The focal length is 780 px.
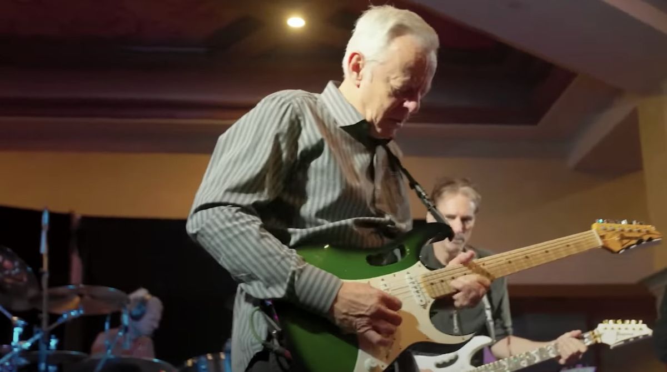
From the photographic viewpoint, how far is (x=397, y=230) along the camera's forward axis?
153 centimetres

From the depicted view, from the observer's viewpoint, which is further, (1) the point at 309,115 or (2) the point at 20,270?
(2) the point at 20,270

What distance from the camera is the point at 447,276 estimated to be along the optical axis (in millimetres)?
1523

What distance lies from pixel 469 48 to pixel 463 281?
3.57 m

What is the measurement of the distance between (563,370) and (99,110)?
3.39m

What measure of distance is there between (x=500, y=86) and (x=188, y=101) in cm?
207

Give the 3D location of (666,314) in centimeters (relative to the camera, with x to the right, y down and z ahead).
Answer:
(113, 44, 266)

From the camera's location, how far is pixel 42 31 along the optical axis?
4773 millimetres

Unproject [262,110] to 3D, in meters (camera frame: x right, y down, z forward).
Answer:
(-0.13, -0.14, 1.42)

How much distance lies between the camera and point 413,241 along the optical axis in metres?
1.49

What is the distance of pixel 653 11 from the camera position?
3.59m

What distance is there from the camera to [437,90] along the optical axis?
5.19 metres

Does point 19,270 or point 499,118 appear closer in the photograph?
point 19,270

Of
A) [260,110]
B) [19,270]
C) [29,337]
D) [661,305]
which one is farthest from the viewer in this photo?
[29,337]

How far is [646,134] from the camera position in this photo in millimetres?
4379

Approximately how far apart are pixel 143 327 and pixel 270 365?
3832mm

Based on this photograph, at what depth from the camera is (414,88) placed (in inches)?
60.0

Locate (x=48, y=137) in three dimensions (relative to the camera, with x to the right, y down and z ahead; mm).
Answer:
(-1985, -338, 5441)

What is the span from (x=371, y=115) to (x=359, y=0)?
295 centimetres

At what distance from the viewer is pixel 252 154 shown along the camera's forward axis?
136 centimetres

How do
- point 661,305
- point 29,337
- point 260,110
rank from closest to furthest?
point 260,110, point 661,305, point 29,337

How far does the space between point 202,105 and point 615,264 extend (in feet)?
10.2

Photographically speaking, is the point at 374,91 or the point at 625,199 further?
the point at 625,199
